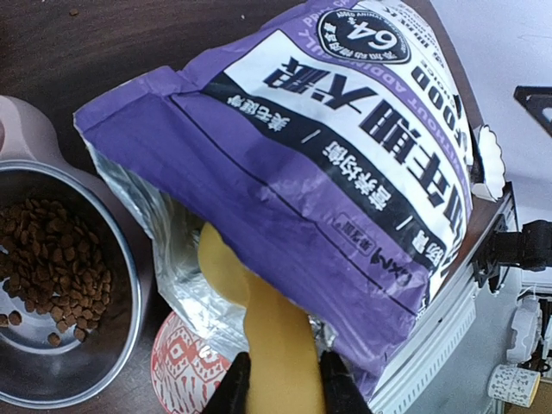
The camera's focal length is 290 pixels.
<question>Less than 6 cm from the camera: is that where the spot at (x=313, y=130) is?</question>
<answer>no</answer>
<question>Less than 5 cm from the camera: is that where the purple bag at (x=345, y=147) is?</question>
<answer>no</answer>
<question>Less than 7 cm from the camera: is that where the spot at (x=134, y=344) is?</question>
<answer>no</answer>
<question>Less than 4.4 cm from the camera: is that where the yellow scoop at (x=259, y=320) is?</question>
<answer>no</answer>
